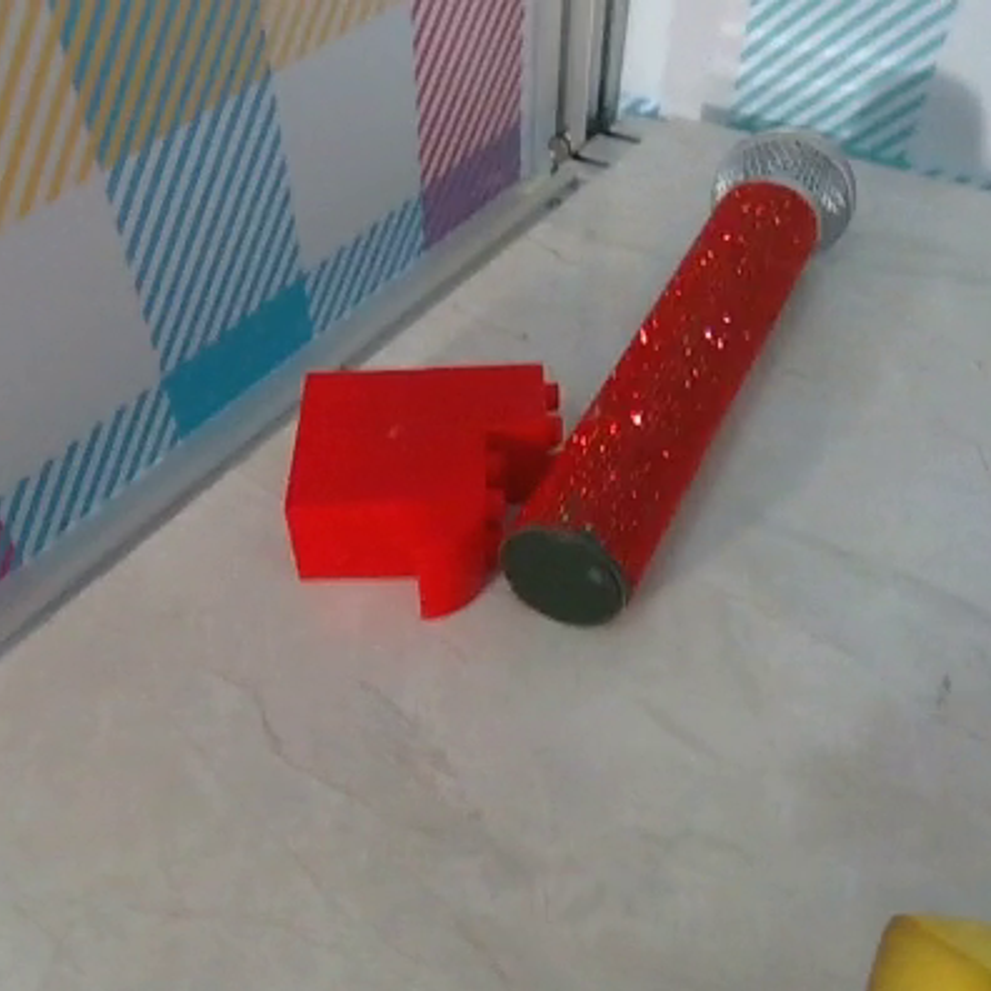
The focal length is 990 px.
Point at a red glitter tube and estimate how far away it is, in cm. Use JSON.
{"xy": [584, 539], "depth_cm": 25.8}
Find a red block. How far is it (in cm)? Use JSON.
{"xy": [411, 461], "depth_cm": 28.6}
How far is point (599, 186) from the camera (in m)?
0.437
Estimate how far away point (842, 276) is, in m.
0.378
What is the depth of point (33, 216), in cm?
32.1
